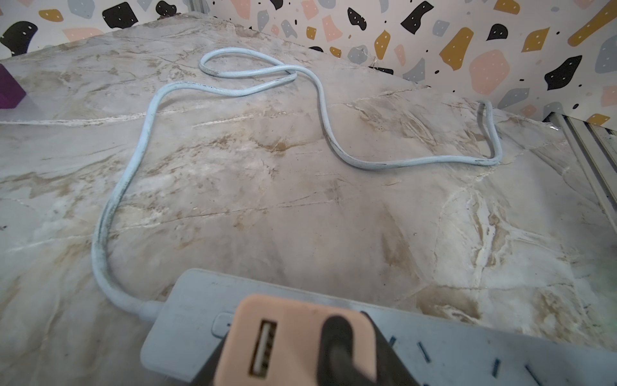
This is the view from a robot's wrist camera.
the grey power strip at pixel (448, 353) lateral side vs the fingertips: right
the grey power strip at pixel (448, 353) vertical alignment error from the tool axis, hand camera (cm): 0.6 down
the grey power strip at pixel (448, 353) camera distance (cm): 9.0
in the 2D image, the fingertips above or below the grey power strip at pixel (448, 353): above
